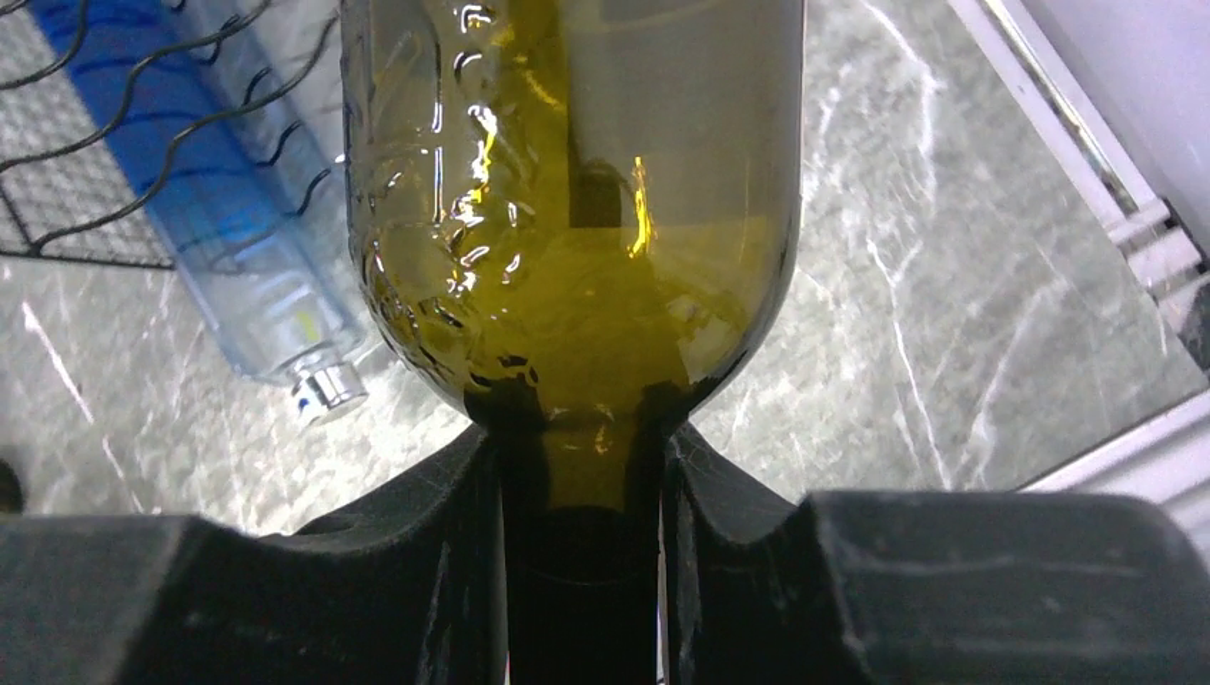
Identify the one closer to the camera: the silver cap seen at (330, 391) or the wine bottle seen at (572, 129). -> It looks like the wine bottle is nearer.
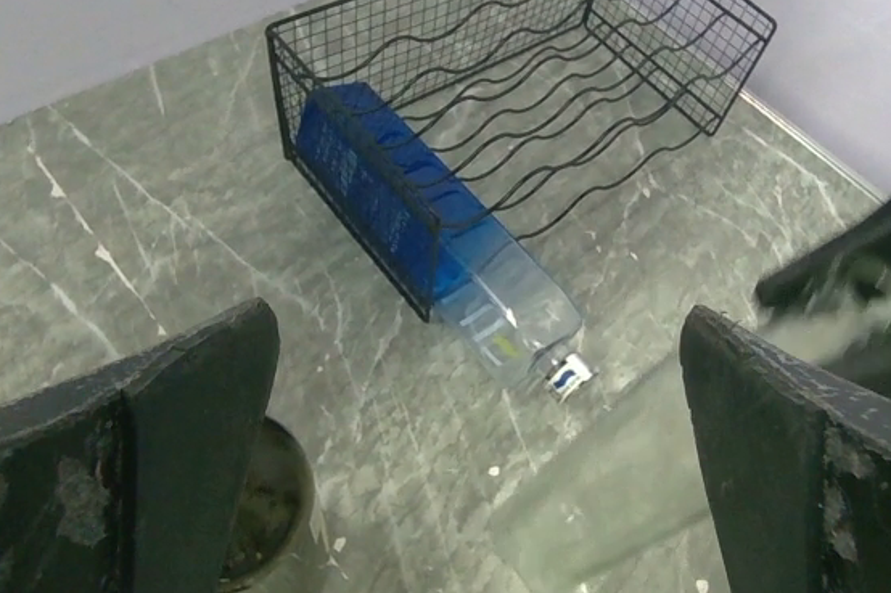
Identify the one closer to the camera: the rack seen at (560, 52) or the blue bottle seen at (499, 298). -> It looks like the blue bottle is nearer.
